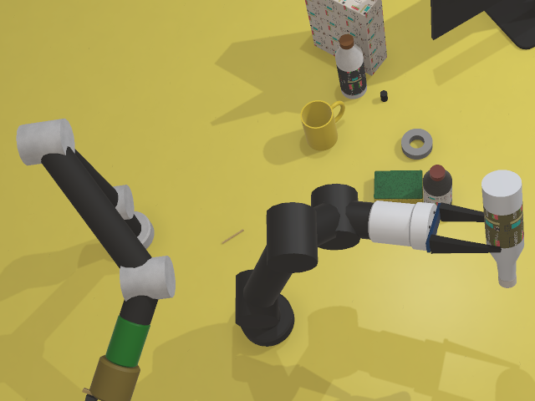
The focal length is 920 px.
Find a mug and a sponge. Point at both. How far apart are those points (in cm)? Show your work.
Mug: at (318, 118), depth ≈ 201.4 cm
Sponge: at (399, 186), depth ≈ 190.7 cm
Gap in the image plane ≈ 22.0 cm
Depth gap = 201.4 − 190.7 = 10.7 cm
Distance = √(gap in the image plane² + depth gap²) = √(22.0² + 10.7²) = 24.5 cm
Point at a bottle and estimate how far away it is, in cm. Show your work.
Location: (350, 68)
Opposite edges: (337, 68), (364, 64)
Span in pixels = √((364 − 337)² + (68 − 64)²) = 27 px
True span ≈ 5.9 cm
Depth = focal length × true span / span in pixels = 920 × 5.9 / 27 = 201.0 cm
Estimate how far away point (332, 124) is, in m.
1.946
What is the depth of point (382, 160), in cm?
197.4
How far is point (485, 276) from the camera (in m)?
1.821
